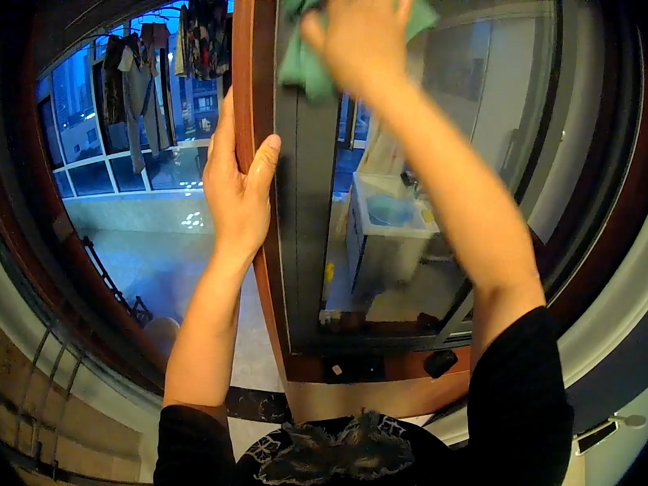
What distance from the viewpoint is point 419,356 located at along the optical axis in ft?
1.959

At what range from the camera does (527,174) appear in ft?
1.011

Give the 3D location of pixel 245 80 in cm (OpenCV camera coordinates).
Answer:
(-6.2, -12.9, 15.9)

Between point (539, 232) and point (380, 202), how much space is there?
44.75 inches

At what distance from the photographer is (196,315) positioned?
228 millimetres

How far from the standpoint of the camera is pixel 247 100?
171 millimetres

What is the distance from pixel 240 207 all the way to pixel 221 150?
0.052m

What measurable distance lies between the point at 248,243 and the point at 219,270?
0.131 ft

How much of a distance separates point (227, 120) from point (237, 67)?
0.152 ft

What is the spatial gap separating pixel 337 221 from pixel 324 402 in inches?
61.39

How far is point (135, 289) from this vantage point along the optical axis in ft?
4.986

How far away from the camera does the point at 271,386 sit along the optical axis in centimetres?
135.0

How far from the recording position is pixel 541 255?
2.016 feet

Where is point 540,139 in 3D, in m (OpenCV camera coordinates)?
(0.354, -0.167, 0.262)

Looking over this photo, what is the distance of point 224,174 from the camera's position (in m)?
0.188

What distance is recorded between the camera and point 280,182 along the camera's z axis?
1.052 feet

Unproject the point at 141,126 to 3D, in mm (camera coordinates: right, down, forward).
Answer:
(-1346, -863, 1321)
